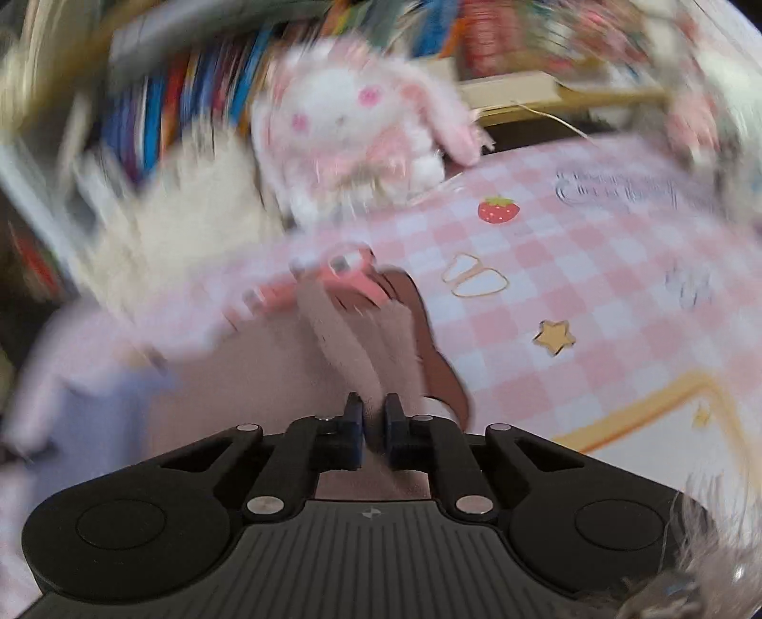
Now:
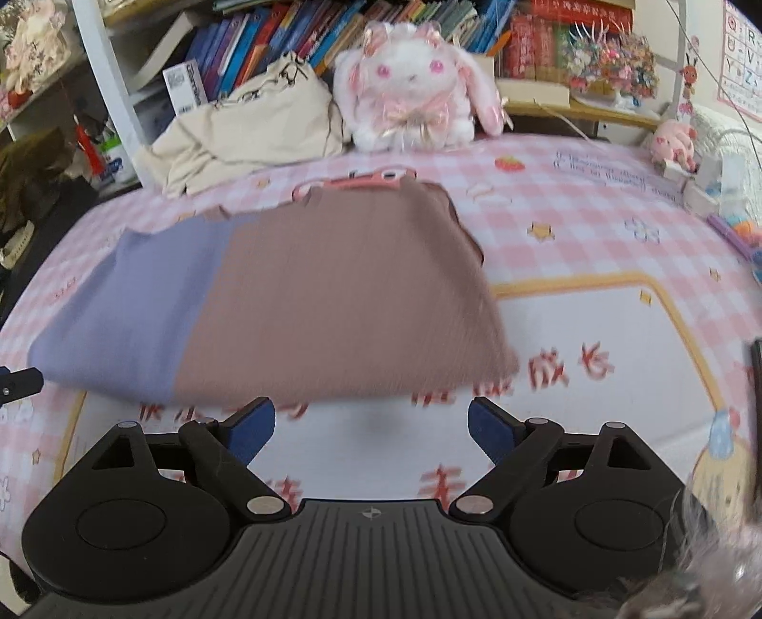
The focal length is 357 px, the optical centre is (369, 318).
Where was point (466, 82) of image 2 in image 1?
[416, 104]
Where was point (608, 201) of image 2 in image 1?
[638, 242]
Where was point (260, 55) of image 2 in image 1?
[171, 122]
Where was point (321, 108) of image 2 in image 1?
[245, 180]
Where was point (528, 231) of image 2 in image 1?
[536, 341]
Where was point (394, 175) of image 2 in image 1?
[346, 265]
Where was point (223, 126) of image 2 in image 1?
[147, 221]
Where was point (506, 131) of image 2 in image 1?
[486, 154]
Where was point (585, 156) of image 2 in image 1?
[592, 167]
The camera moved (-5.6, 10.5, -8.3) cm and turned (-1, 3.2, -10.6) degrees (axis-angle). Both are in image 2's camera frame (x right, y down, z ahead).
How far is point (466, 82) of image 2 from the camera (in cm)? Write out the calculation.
In image 1: (416, 104)
Lens distortion: too large to triangulate
Estimated depth ≈ 35.0 cm
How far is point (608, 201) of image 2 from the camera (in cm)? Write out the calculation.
In image 1: (638, 242)
Lens distortion: too large to triangulate
Estimated depth ≈ 31.2 cm
